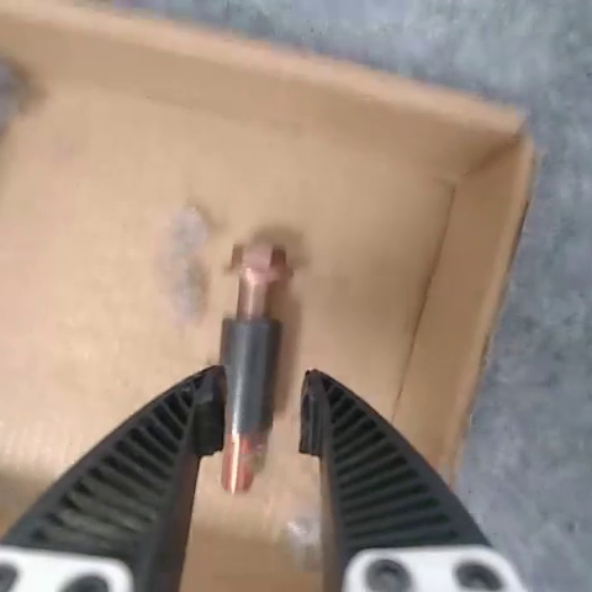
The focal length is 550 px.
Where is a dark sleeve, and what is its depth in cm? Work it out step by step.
Position in the image: (249, 358)
Edge pixels: (250, 320), (250, 432)
Apparent span = 432 - 320 = 112 px
True span: about 3.4 cm
Depth = focal length * true span / apparent span = 550 * 3.4 / 112 = 16.7 cm
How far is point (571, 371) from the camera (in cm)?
18.0
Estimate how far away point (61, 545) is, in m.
0.08
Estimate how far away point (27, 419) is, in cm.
17.9
